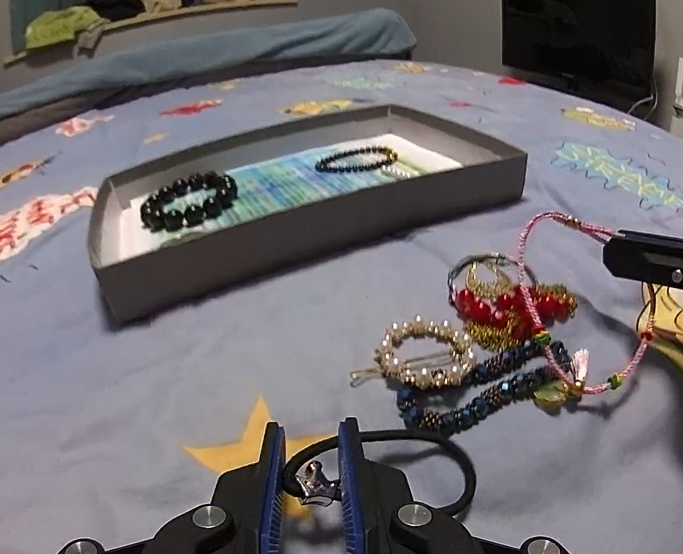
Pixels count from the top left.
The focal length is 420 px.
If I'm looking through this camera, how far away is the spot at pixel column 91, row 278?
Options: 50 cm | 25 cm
25 cm
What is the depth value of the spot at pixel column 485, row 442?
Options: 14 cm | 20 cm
14 cm
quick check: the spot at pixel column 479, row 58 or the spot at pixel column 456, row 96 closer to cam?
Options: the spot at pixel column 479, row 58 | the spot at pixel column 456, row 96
the spot at pixel column 456, row 96
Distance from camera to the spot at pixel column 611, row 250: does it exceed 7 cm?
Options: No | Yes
Yes
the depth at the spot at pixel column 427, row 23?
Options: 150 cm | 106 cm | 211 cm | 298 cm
211 cm
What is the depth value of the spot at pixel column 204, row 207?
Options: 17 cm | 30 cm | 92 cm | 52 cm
30 cm
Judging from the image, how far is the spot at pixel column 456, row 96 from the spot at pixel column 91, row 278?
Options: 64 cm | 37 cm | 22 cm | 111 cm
64 cm
